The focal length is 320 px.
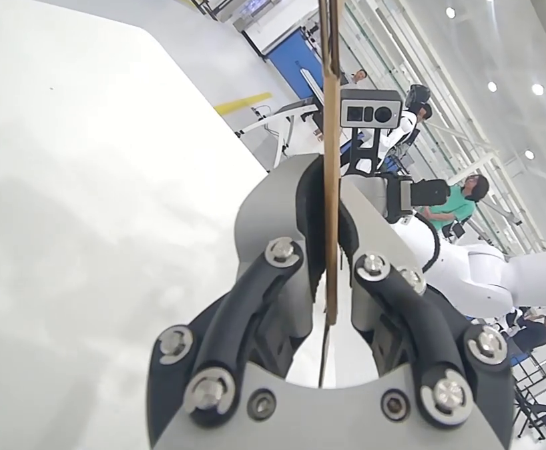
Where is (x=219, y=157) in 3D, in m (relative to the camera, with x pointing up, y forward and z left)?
(0.115, 0.549, 0.090)

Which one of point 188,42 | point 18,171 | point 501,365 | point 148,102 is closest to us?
point 501,365

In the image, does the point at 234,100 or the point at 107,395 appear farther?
the point at 234,100

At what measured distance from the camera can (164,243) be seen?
0.336m

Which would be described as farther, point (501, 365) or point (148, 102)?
point (148, 102)

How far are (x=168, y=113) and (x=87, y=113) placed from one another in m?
0.157

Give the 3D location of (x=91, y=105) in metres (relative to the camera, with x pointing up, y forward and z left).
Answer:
(0.128, 0.358, 0.195)

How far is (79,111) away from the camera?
0.338m

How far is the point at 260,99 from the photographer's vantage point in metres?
3.871

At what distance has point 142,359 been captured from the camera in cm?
25.1

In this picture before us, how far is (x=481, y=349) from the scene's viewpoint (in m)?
0.067

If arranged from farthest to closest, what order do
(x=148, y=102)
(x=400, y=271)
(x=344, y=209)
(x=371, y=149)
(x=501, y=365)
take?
1. (x=148, y=102)
2. (x=371, y=149)
3. (x=344, y=209)
4. (x=400, y=271)
5. (x=501, y=365)

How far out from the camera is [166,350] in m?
0.077

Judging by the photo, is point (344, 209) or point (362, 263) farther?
point (344, 209)

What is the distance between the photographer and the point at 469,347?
68mm

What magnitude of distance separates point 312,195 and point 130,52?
0.515 meters

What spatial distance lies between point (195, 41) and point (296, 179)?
3649 mm

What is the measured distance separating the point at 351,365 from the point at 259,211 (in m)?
2.090

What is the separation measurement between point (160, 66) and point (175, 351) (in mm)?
596

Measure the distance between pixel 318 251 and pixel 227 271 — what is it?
0.289 m

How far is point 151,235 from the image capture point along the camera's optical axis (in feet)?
1.073

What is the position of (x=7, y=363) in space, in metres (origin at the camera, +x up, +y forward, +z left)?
(-0.071, 0.190, 0.136)

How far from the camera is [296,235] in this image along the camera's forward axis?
3.88 inches
